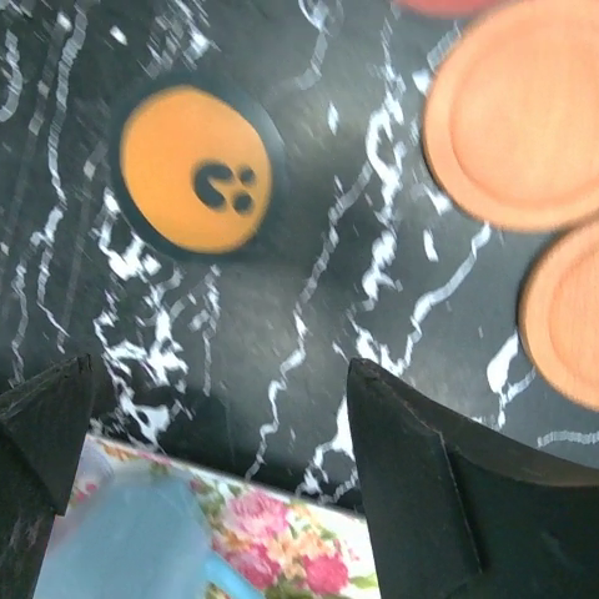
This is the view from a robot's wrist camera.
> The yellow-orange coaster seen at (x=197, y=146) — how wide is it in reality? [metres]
It's about 0.081 metres across.
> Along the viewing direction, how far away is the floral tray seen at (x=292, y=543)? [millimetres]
It's 284 millimetres away.
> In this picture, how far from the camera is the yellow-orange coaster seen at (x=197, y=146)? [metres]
0.245 metres or so.
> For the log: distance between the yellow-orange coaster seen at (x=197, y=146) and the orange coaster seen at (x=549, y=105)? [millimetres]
roughly 145 millimetres
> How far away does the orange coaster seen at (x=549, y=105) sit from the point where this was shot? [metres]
0.209 metres or so.
